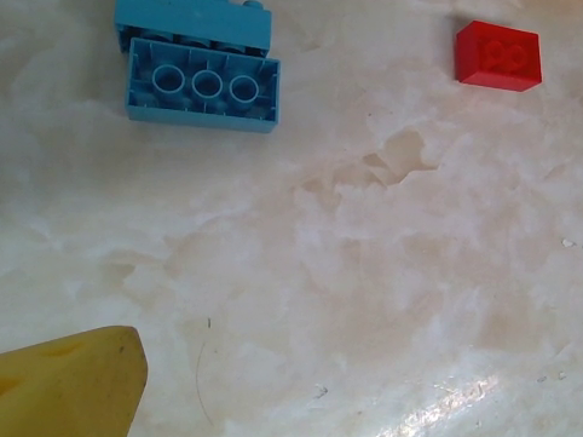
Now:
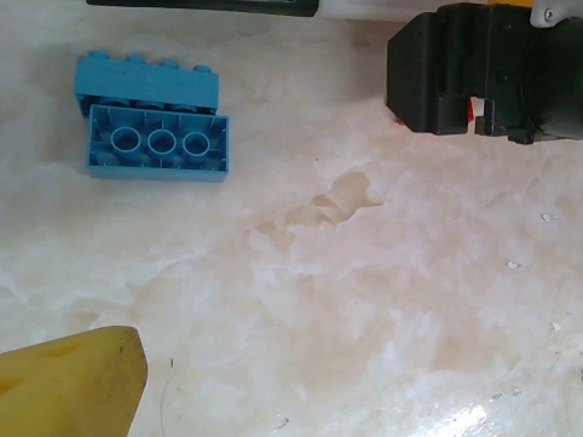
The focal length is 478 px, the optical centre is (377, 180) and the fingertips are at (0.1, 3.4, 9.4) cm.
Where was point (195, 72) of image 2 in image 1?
[245, 7]
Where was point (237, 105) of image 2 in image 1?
[288, 50]
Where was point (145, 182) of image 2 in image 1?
[187, 128]
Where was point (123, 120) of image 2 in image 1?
[166, 57]
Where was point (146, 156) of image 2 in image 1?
[189, 100]
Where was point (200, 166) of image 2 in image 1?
[246, 114]
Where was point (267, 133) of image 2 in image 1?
[319, 83]
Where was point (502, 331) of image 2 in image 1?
[552, 311]
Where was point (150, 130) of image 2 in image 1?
[195, 71]
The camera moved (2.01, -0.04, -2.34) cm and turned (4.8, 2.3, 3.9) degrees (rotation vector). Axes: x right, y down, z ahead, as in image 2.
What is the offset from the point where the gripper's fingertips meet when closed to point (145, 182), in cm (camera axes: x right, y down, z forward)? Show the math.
Same point in image 1: (187, 128)
Lens distortion: small
Corrected for the turn = (187, 128) rotated by (-4.8, -2.3, -3.9) degrees = (164, 182)
Parallax in x = 164 - 145 = 19 px
Pixels from centre = 164 - 377 = -213 px
Depth = (focal length * move right - pixels from centre * move ahead) / parallax = (478 * 2.01 - (-213) * (-2.34)) / 19 = (960.78 - 498.42) / 19 = 462.36 / 19 = 24.3 cm
Right of the camera ≈ -12.0 cm
Down from the camera ≈ 0.1 cm
From the fingertips = (right, down, depth) - fingertips = (-12.0, 0.1, 24.3) - (0.1, 3.4, 9.4) = (-12.1, -3.3, 14.9) cm
Between the fingers? no
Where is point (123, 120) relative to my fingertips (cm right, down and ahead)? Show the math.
Same point in image 1: (166, 57)
Lens distortion: small
Corrected for the turn = (166, 57) rotated by (-4.8, -2.3, -3.9) degrees = (140, 112)
Parallax in x = 140 - 123 = 17 px
Pixels from centre = 140 - 377 = -237 px
Depth = (focal length * move right - pixels from centre * move ahead) / parallax = (478 * 2.01 - (-237) * (-2.34)) / 17 = (960.78 - 554.58) / 17 = 406.2 / 17 = 23.9 cm
Right of the camera = (x - centre x) * depth / focal length = (123 - 377) * 23.9 / 478 = -12.7 cm
Down from the camera = (y - centre y) * depth / focal length = (120 - 180) * 23.9 / 478 = -3.0 cm
From the fingertips = (right, down, depth) - fingertips = (-12.7, -3.0, 23.9) - (0.1, 3.4, 9.4) = (-12.8, -6.4, 14.5) cm
Between the fingers? no
